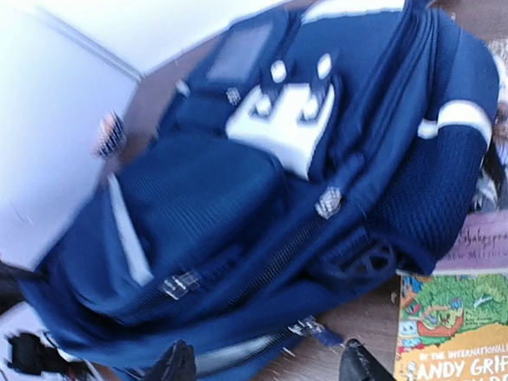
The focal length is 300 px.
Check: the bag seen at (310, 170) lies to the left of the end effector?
No
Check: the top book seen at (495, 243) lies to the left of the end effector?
No
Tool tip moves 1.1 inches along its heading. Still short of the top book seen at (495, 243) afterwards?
Yes
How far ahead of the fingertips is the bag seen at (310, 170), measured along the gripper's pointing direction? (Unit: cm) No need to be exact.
10 centimeters
